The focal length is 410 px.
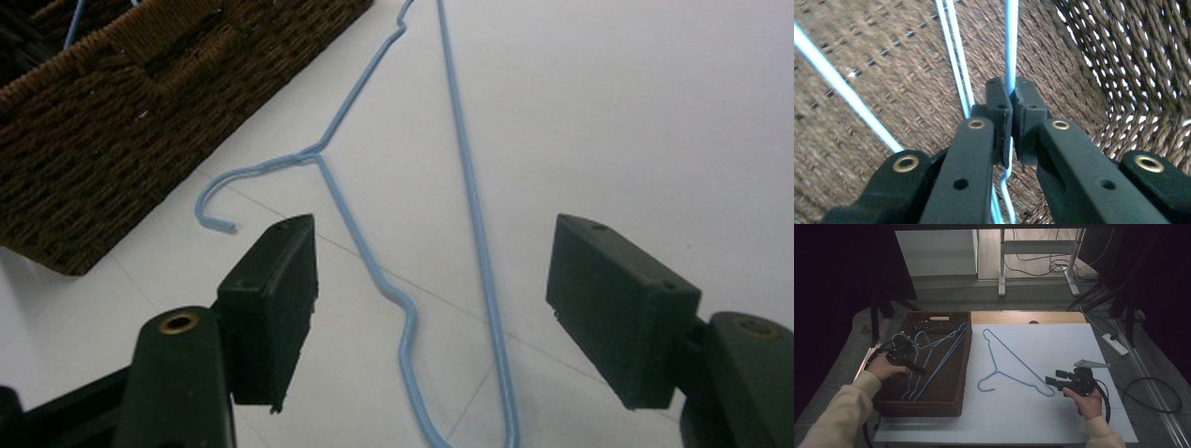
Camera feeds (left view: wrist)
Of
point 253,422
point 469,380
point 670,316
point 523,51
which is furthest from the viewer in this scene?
point 523,51

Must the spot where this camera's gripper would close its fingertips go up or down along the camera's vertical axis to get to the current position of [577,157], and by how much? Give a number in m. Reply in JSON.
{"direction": "up", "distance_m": 0.041}

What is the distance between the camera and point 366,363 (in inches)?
6.91

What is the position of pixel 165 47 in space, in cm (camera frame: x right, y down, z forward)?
(-16.7, -12.9, 29.4)

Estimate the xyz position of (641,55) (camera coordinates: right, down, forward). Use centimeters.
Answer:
(13.7, -9.5, 22.5)

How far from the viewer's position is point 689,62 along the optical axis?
208mm

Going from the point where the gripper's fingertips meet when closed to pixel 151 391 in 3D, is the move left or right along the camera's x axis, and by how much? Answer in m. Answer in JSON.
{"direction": "left", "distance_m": 0.042}

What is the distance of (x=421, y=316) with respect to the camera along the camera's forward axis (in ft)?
0.588

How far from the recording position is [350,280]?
0.676ft

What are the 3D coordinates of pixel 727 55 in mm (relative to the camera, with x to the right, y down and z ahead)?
(166, -85, 201)

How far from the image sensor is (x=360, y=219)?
0.757 ft

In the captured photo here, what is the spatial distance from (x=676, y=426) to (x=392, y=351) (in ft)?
0.333

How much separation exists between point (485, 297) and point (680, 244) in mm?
77

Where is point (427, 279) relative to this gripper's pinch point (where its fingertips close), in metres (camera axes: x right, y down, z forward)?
(0.006, 0.017, 0.077)

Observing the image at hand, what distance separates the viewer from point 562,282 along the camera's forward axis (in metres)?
0.099

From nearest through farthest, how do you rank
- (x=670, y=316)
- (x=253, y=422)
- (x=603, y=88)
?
(x=670, y=316), (x=253, y=422), (x=603, y=88)

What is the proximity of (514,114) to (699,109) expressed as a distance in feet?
0.287

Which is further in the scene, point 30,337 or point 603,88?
point 30,337

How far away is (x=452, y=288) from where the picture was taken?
18.2cm

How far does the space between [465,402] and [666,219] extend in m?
0.108

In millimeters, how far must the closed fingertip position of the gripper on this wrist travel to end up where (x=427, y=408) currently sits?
75

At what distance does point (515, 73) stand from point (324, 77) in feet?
0.561

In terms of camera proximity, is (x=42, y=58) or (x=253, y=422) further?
(x=42, y=58)

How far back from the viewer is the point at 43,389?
9.65 inches

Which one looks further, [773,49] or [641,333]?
[773,49]

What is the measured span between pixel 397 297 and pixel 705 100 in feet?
0.566

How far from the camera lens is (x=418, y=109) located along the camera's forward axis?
0.274m
